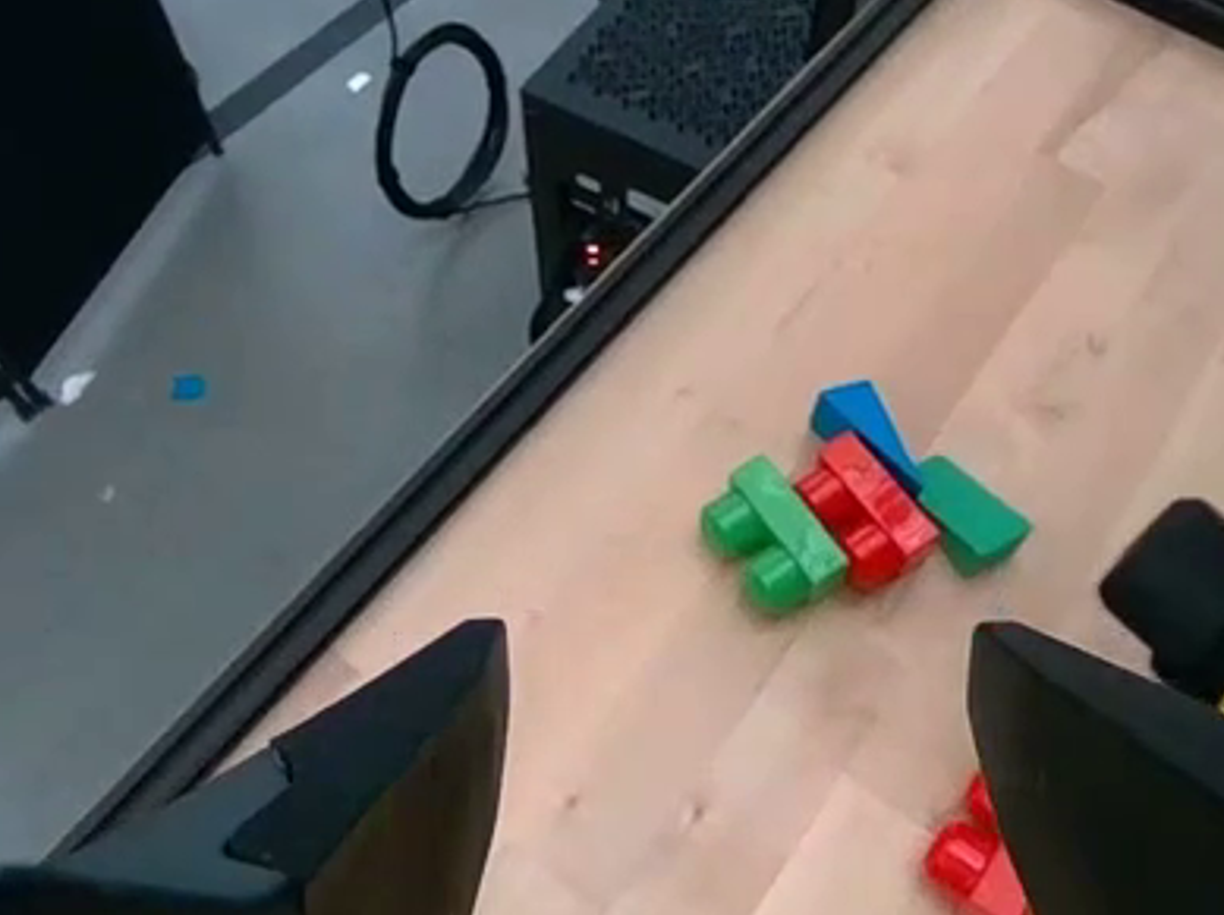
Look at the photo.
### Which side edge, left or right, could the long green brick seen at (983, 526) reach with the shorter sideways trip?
right

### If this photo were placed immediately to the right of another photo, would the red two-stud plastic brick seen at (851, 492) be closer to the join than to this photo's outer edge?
no

